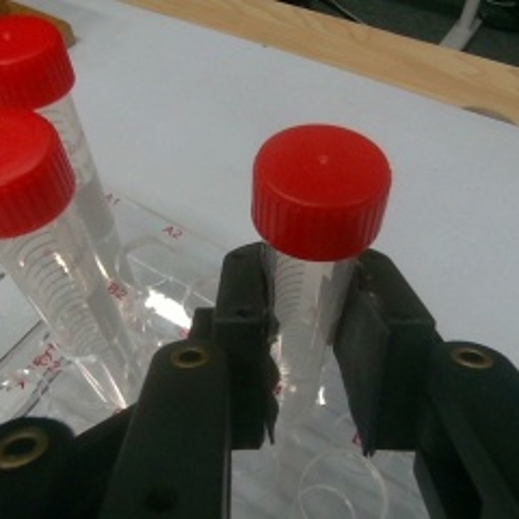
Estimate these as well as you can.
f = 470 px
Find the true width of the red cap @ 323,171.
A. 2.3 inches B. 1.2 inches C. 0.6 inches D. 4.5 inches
C
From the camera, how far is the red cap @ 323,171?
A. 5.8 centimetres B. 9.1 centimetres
A
